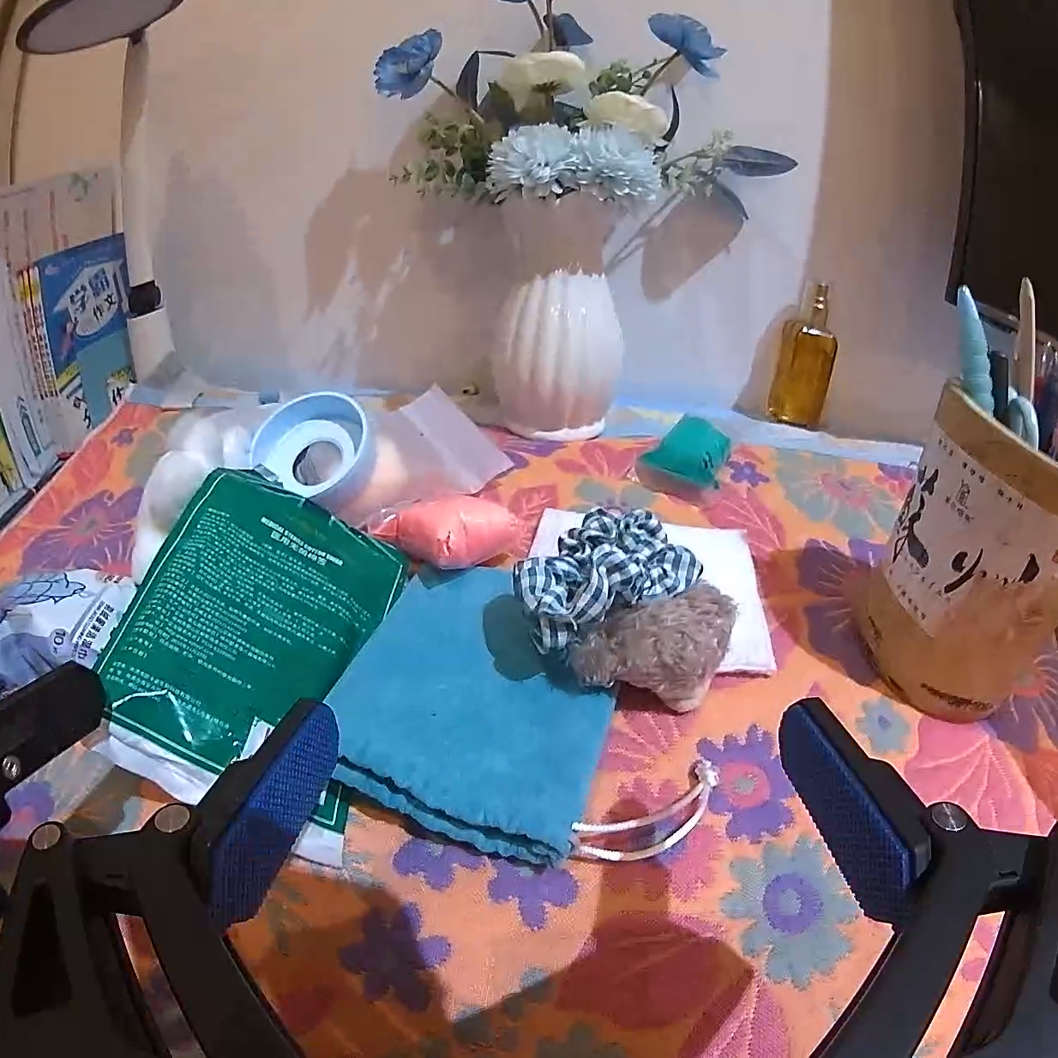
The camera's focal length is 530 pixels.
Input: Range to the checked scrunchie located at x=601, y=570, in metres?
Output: 0.178 m
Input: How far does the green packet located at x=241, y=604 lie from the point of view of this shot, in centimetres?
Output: 15.5 cm
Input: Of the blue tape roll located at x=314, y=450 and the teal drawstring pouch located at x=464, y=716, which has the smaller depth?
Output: The teal drawstring pouch
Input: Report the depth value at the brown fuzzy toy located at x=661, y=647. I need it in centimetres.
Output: 16.6 cm
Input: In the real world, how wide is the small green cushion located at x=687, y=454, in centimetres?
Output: 3.9 cm
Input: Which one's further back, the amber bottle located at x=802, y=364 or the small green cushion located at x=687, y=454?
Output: The amber bottle
